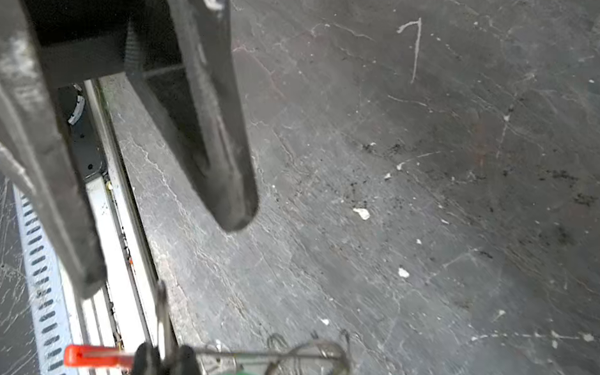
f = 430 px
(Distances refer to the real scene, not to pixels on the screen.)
The distance separating point (498,181) and point (279,94) is roughly 0.195 m.
The actual distance between point (362,283) and point (215,113) is close to 0.320 m.
The real-world distance between point (396,124) and point (291,129) is approximately 0.094 m.
From the camera, point (291,129) is more distant than point (215,113) by 0.344 m.
By my estimate, point (396,124) is 0.434 m from the camera.
The distance from the camera to point (498,181) is 0.415 m.
